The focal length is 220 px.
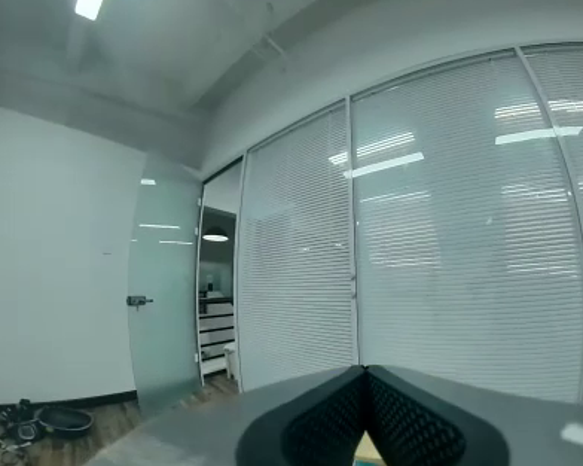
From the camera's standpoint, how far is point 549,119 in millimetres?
521

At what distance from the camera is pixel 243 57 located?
81.51 inches

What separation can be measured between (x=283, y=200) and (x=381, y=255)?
81.9 cm

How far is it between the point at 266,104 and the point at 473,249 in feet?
6.372

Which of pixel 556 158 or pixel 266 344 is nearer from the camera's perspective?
pixel 556 158

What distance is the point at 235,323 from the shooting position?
184.8cm

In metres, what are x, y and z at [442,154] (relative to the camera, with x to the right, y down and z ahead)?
(0.696, -0.397, 0.881)

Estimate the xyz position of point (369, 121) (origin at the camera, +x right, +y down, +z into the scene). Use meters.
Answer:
(0.426, -0.665, 1.188)

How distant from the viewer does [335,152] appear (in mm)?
1336

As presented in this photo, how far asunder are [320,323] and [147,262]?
1833 mm

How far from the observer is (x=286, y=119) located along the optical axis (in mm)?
1684

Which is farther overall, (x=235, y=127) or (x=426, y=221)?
(x=235, y=127)

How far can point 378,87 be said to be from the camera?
1158 millimetres

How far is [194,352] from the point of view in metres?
2.341

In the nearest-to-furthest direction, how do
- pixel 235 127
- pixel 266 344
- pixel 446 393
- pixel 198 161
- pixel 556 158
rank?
pixel 446 393, pixel 556 158, pixel 266 344, pixel 235 127, pixel 198 161

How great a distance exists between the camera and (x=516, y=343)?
55.3 cm

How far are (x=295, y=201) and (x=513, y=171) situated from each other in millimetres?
1255

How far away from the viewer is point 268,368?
1.539 m

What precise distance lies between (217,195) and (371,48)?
6.267 ft

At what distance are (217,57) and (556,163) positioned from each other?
2876 millimetres

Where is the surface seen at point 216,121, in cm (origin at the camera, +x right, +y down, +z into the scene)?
(-91.1, -128.1, 254.3)

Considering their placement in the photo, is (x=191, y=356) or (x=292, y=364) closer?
(x=292, y=364)

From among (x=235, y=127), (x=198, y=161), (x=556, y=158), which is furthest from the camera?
(x=198, y=161)
